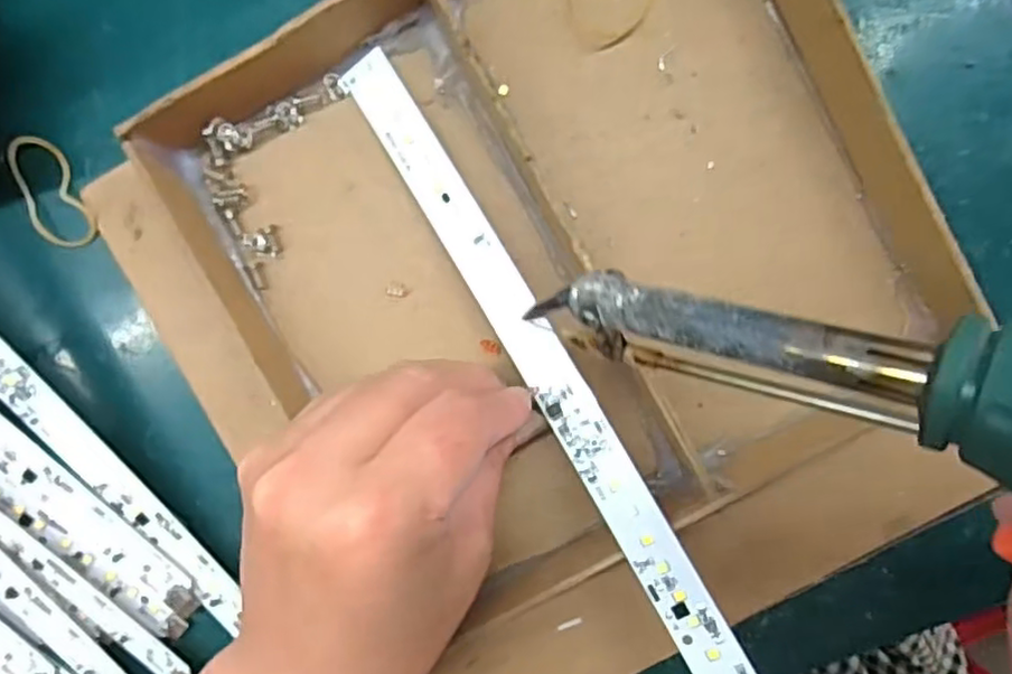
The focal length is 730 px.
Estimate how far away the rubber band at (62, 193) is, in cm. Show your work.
Opposite edges: (24, 135), (74, 249)
True size ≈ 4.6 cm
Apparent size = √((74 − 24)² + (249 − 135)²) = 124 px
Depth = focal length × true size / apparent size = 730 × 4.6 / 124 = 27.1 cm
